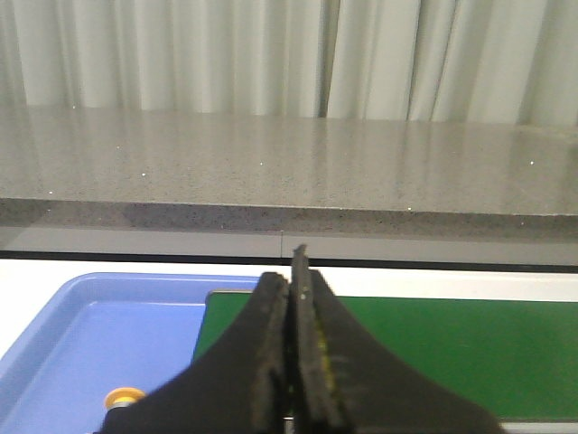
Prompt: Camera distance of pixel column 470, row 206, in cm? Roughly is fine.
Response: I'd say 63 centimeters.

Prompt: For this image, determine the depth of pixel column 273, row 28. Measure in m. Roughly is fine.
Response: Maybe 1.08 meters.

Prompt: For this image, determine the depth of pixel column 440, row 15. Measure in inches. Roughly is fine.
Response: 42 inches, roughly.

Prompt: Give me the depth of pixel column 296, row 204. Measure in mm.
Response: About 623 millimeters from the camera.

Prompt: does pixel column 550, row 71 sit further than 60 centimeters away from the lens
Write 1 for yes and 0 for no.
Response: 1

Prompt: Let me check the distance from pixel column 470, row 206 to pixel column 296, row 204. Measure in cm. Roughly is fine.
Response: My estimate is 25 centimeters.

